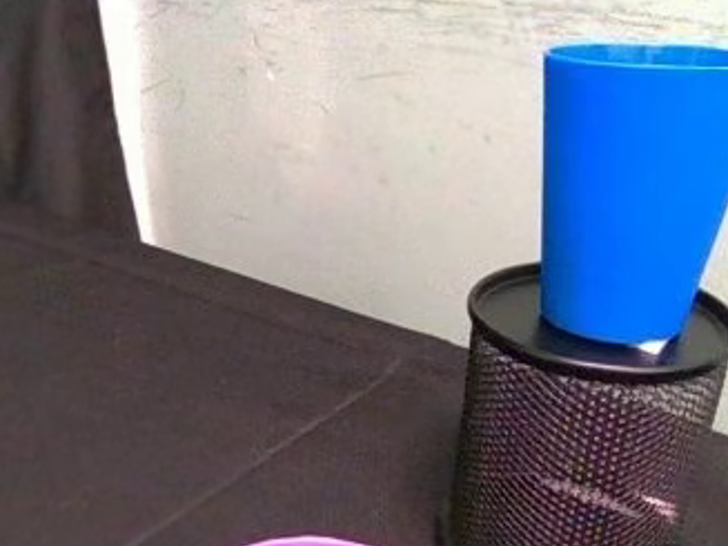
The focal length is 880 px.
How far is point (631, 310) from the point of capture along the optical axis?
274 millimetres

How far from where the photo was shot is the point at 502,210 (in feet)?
2.522

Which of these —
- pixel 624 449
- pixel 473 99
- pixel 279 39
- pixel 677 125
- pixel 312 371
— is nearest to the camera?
pixel 677 125

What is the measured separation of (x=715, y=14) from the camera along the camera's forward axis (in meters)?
0.632

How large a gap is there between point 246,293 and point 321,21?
37.1cm

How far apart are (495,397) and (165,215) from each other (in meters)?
0.819

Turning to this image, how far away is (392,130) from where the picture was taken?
0.814 m

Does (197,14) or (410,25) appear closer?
(410,25)

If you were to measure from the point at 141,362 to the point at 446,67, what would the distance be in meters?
0.418

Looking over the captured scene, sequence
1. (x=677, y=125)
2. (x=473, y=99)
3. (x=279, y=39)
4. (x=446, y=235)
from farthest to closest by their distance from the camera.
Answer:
(x=279, y=39) > (x=446, y=235) > (x=473, y=99) > (x=677, y=125)

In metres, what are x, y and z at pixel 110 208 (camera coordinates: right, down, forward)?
(-0.284, -0.073, 0.966)

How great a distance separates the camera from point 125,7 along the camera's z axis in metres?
0.991

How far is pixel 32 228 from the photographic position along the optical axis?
0.650m

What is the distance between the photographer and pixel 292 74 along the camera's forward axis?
86.9 cm

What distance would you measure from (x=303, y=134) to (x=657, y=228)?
64.8 cm

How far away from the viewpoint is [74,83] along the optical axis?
0.935m

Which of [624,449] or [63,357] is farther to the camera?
[63,357]

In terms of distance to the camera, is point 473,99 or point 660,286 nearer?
point 660,286

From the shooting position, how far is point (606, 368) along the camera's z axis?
261 mm

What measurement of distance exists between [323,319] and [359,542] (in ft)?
0.675

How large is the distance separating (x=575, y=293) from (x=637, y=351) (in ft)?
0.083

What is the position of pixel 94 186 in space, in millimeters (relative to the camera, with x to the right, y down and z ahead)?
(-300, -97, 961)

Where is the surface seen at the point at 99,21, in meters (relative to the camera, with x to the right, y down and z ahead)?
(-0.280, -0.265, 0.925)
